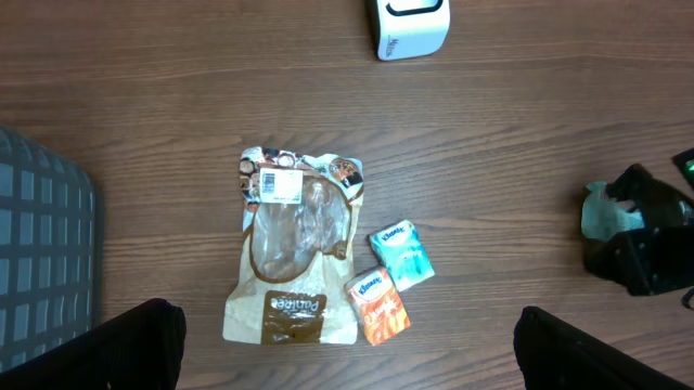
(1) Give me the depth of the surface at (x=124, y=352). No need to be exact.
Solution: Roughly 3 inches
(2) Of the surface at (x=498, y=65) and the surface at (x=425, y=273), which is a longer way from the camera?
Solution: The surface at (x=498, y=65)
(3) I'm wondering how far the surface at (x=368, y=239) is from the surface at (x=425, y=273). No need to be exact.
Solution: Roughly 3 inches
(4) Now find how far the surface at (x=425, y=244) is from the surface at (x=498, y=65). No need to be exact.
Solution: Roughly 11 inches
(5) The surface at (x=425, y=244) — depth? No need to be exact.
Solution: Roughly 18 inches
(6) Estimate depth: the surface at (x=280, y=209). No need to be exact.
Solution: Roughly 16 inches
